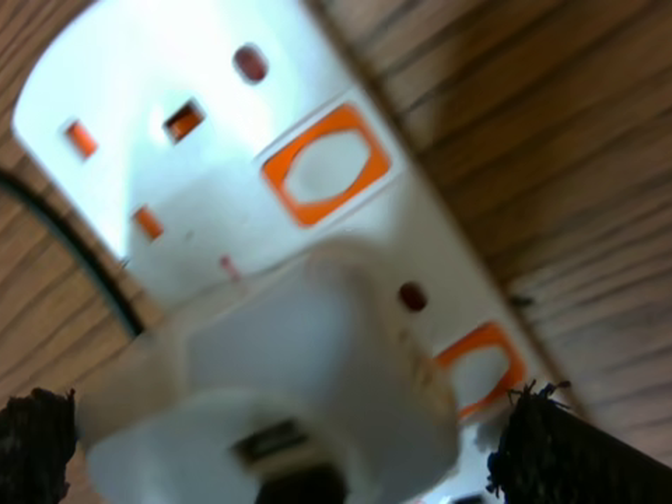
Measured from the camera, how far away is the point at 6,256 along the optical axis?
0.138m

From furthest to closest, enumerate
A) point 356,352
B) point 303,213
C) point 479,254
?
point 479,254, point 303,213, point 356,352

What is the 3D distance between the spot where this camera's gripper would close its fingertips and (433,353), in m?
0.032

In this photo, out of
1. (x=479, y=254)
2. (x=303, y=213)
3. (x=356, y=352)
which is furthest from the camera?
(x=479, y=254)

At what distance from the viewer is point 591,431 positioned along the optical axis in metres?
0.078

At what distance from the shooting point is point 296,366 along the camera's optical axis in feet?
0.211

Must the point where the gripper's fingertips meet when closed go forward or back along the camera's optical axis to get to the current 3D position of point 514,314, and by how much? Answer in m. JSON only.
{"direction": "forward", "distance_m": 0.024}

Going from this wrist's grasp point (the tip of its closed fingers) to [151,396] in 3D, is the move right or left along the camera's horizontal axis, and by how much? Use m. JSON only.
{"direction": "left", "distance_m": 0.021}

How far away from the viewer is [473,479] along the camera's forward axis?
0.108 m

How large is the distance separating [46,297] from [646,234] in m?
0.169

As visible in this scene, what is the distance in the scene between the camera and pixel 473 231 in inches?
4.38

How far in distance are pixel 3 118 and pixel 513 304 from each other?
0.146 meters

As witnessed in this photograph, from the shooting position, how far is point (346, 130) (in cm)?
8.6

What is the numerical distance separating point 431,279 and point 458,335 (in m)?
0.014

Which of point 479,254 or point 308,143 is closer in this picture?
point 308,143

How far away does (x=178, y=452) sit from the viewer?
71 mm

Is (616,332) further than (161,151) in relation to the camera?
Yes

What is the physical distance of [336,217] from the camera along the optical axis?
0.291 feet

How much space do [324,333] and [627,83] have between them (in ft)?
0.264

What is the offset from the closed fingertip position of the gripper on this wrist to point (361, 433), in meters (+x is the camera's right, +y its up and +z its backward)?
(0.013, 0.009, 0.029)

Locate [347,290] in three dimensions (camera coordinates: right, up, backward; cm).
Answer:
(0.2, -0.6, -7.1)

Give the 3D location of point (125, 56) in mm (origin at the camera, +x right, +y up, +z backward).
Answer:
(-40, 37, -82)

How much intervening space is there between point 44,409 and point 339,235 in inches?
2.51

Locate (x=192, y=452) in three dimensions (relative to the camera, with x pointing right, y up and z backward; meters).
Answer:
(-0.023, -0.032, -0.070)

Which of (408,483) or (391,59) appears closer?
(408,483)

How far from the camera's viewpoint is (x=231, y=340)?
0.222 ft
